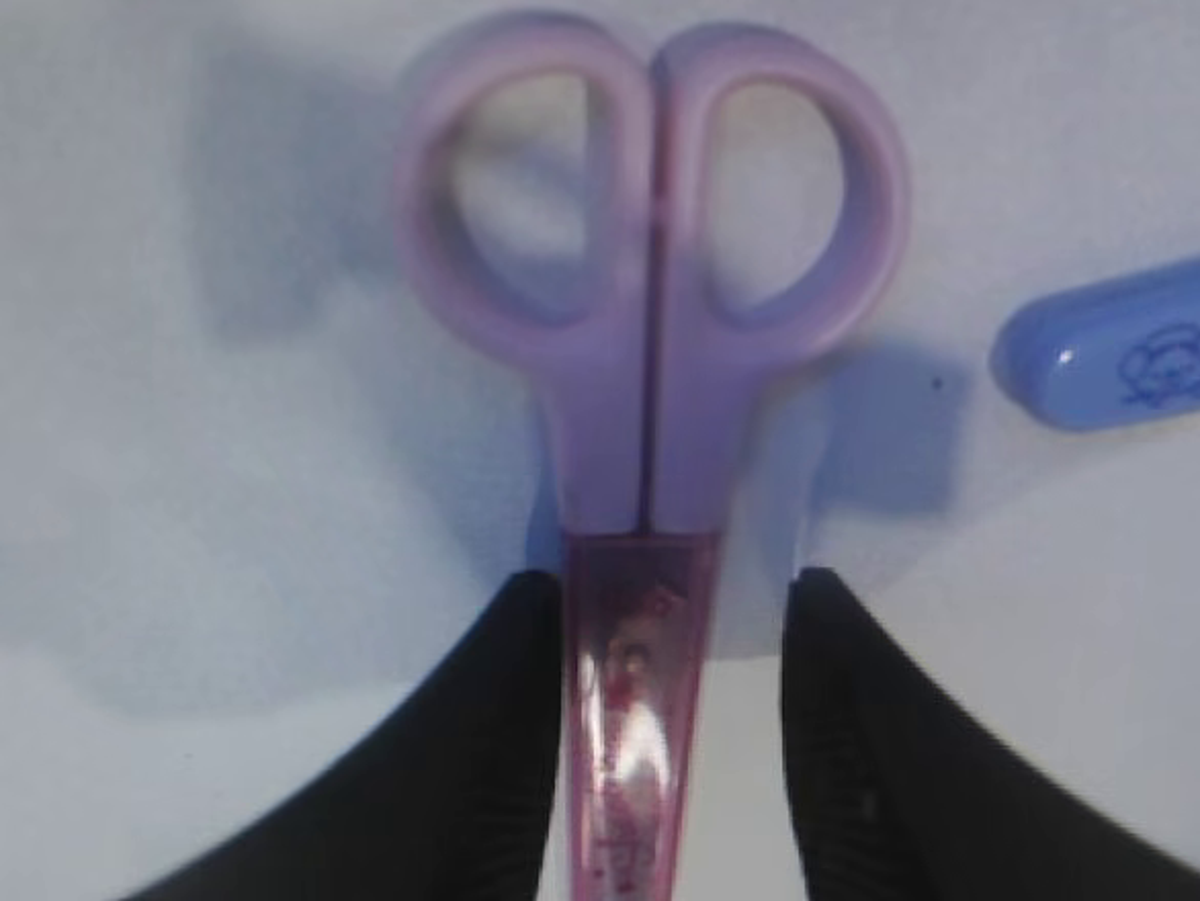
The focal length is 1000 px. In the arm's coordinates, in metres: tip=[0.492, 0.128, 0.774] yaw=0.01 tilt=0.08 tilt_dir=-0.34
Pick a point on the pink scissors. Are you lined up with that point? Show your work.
Pink scissors: at (652, 351)
Where the gripper would land: (675, 645)
Gap right in the image ≈ -0.003 m
Gap up in the image ≈ 0.039 m
Image right, in the arm's axes = (cos(yaw), sin(yaw)) = (cos(0.01), sin(0.01)) = (1.000, 0.010)
Image up, in the arm's axes = (-sin(yaw), cos(yaw)) = (-0.010, 1.000)
Move = gap right × image right + gap up × image up = -0.003 × (1.000, 0.010) + 0.039 × (-0.010, 1.000) = (-0.003, 0.039) m
Goal = tip + move = (0.492, 0.128) + (-0.003, 0.039) = (0.489, 0.167) m
Length of the move = √((-0.003)² + 0.039²) = 0.039 m
Lined up (within 0.02 m)? 0.039 ≥ 0.02, so no
